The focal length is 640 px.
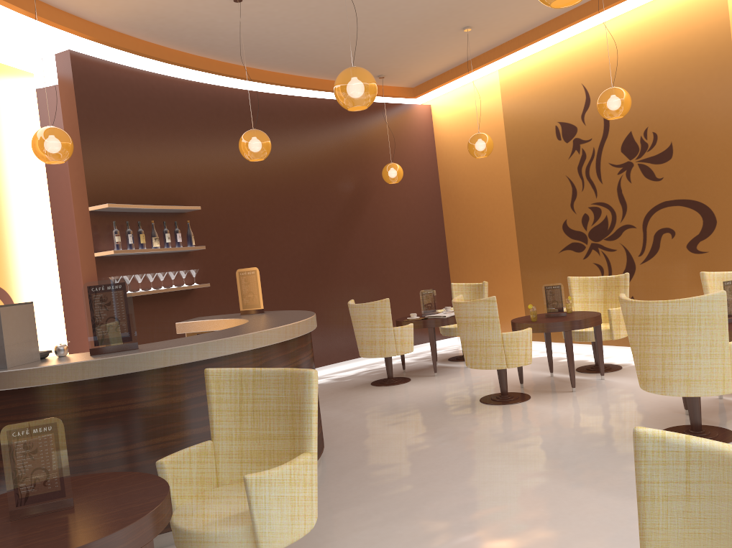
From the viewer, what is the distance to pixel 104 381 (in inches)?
135

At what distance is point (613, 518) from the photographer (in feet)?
10.7

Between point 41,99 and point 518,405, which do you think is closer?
point 518,405

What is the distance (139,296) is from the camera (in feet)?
21.7

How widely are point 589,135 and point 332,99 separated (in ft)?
11.6

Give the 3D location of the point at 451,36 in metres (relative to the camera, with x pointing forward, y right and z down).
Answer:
(7.58, 1.01, -2.83)

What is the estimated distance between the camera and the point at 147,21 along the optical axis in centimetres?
617

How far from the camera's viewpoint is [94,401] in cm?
340

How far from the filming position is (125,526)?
2084 mm

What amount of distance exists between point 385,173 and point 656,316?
5217 millimetres

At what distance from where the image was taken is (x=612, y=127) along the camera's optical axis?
7.37m

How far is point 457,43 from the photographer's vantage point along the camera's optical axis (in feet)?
25.8

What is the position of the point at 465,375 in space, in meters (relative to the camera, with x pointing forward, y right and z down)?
(7.40, 1.16, 1.19)

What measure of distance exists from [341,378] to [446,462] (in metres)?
3.81

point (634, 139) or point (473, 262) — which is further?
point (473, 262)

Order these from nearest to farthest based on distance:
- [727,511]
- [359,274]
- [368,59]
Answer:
[727,511], [368,59], [359,274]

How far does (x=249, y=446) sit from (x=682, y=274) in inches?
218

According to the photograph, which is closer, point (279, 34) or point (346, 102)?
point (346, 102)

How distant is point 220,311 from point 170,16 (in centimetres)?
325

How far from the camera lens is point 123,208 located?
6.27 meters

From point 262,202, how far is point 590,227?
410cm

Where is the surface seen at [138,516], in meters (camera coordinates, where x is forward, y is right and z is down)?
(2.16, -0.77, 0.82)

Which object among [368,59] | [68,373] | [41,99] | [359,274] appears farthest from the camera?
[359,274]
